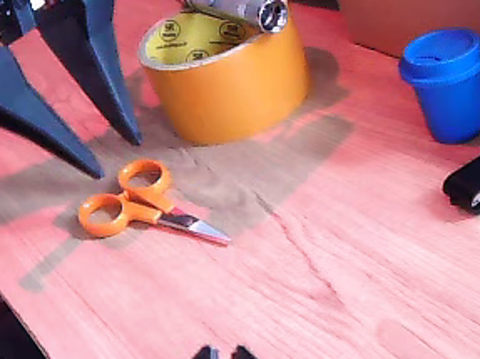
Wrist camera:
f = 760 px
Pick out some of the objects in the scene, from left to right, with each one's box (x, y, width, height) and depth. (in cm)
orange-handled scissors: [79, 159, 152, 86], 40.5 cm
yellow tape roll: [139, 12, 170, 133], 38.4 cm

